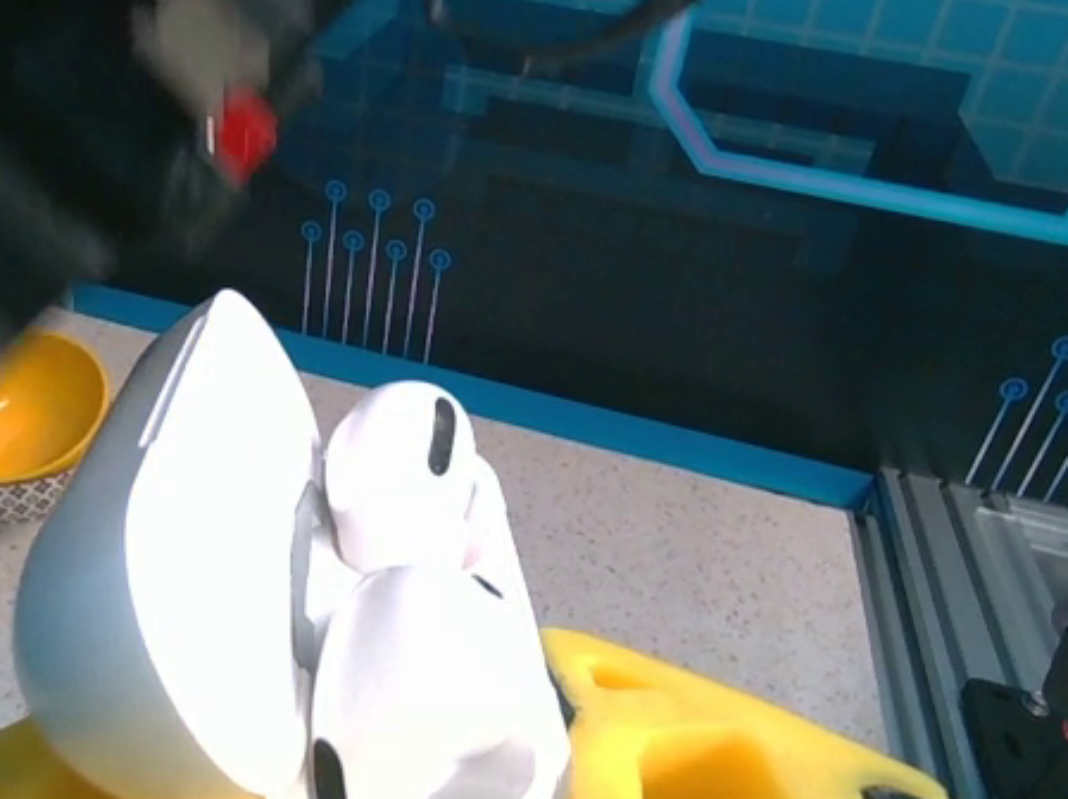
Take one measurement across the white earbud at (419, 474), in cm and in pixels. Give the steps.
Real size ~ 1.5 cm
Edges: (324, 480), (476, 472)
Size in pixels = sqrt((476 - 324)**2 + (480 - 472)**2) = 152 px
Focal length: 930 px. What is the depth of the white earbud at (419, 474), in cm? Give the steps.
Distance = focal length * real size / size in pixels = 930 * 1.5 / 152 = 9.2 cm
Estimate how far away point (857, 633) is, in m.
0.553
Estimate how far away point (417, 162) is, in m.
0.710
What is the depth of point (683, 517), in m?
0.632
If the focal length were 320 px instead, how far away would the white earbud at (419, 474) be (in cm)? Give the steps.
Distance = focal length * real size / size in pixels = 320 * 1.5 / 152 = 3.2 cm
